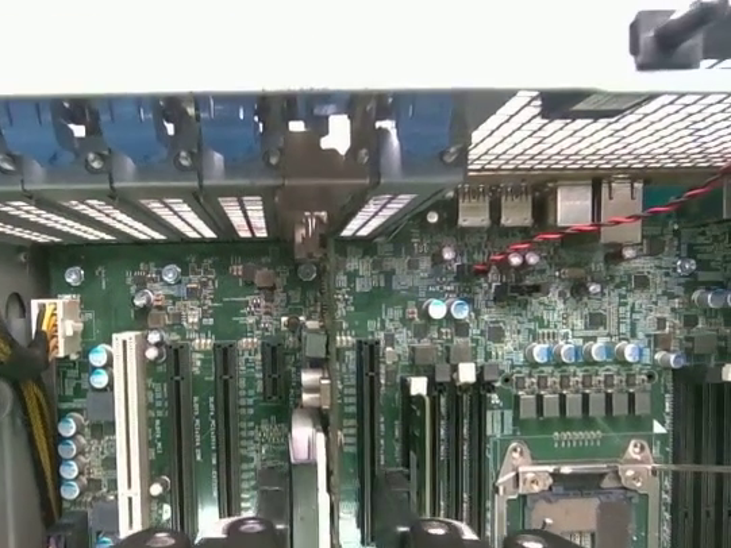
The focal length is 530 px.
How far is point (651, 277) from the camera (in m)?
0.24
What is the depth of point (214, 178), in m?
0.12
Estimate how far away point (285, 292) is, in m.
0.23
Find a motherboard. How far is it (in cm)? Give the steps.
Location: (493, 398)
Edges: (58, 430), (703, 402)
Size in the image = √((703 − 58)² + (430 − 402)²) = 646 px
Physical size ≈ 28.5 cm
Depth = focal length × physical size / size in the image = 530 × 28.5 / 646 = 23.4 cm
